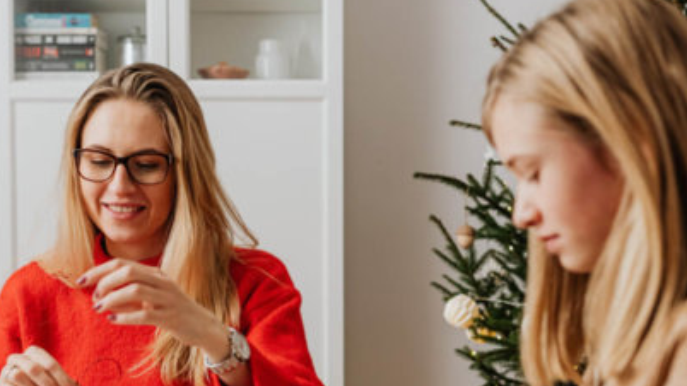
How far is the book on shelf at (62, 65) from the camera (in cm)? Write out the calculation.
Endpoints: (15, 66), (97, 66)
Actual size ≈ 23.3 cm
Size in pixels = 97 - 15 = 82 px
Focal length ≈ 990 px
Distance from the camera = focal length * actual size / size in pixels = 990 * 23.3 / 82 = 281.3 cm
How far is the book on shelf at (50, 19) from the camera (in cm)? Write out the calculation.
Endpoints: (15, 21), (95, 21)
Actual size ≈ 22.7 cm
Size in pixels = 95 - 15 = 80 px
Distance from the camera = focal length * actual size / size in pixels = 990 * 22.7 / 80 = 280.9 cm
